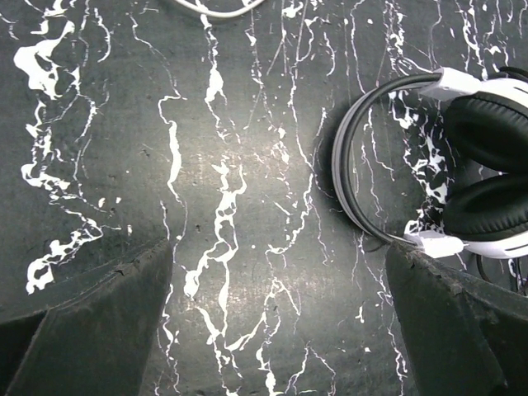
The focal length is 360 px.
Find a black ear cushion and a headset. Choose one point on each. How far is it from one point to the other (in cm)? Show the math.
Black ear cushion: at (507, 204), depth ≈ 29.1 cm
Headset: at (505, 125), depth ≈ 29.4 cm
Offset across the image ≈ 6.5 cm
Depth offset = 29.4 − 29.1 = 0.3 cm
Total distance = √(offset across the image² + depth offset²) = √(6.5² + 0.3²) = 6.5 cm
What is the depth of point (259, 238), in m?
0.305
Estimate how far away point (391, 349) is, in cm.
34.8
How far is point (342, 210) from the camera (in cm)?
33.2
